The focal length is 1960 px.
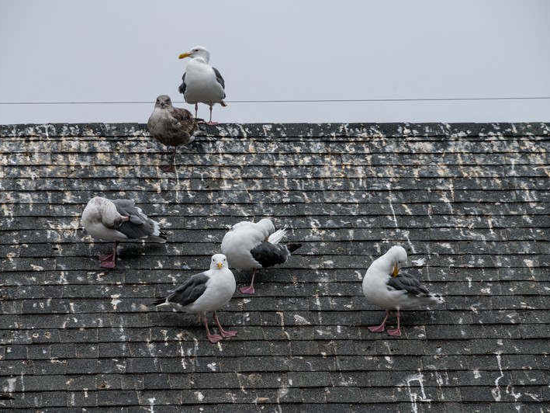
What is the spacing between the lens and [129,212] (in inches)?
738

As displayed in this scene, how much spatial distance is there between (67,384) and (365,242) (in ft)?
14.9

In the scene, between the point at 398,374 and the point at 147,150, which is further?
the point at 147,150

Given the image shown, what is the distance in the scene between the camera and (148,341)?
16.6 m

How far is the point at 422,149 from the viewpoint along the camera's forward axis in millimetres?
21871

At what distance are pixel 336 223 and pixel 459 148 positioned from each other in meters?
2.75

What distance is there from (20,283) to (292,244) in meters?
2.75

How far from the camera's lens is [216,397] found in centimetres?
1554

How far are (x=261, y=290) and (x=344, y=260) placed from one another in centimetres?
111

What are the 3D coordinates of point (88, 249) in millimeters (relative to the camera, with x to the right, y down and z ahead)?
(-1802, 417, 18957)

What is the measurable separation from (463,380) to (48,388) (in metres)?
3.39

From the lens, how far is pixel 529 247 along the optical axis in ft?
63.2

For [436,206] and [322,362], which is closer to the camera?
[322,362]

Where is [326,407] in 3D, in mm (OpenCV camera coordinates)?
(412, 1589, 15534)

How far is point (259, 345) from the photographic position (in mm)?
16624

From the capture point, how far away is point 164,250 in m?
18.8

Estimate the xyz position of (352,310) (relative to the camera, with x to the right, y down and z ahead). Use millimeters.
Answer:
(695, 928, 17567)

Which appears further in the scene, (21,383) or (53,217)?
(53,217)

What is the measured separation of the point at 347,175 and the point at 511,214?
6.35ft

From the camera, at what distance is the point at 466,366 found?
646 inches

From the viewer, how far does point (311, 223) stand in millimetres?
19815
